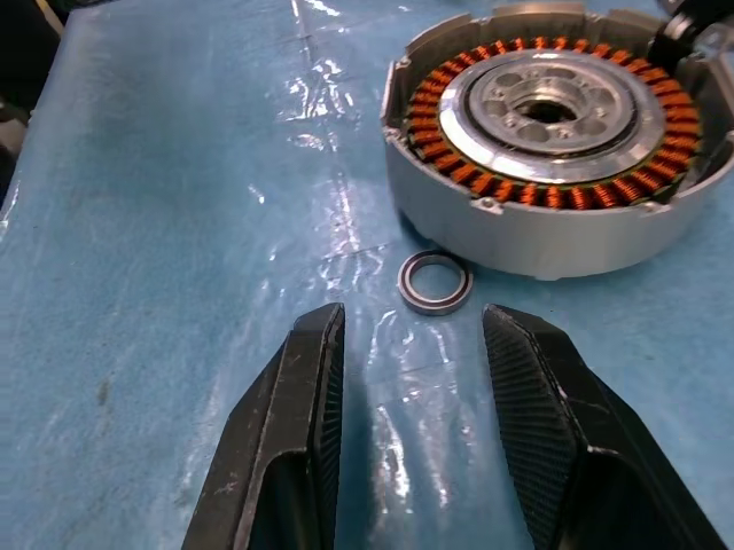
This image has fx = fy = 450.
> How far does the camera sit from point (483, 47)?
A) 9in B) 6in C) 15in D) 4in
B)
> How far does the camera sit from point (578, 440)? I need it in inches. No need to be exact.
2in
> How far does the camera sit from point (294, 158)?
A) 7in B) 3in
A)
> How far does the camera sit from point (579, 52)?
A) 24in B) 5in C) 12in
B)
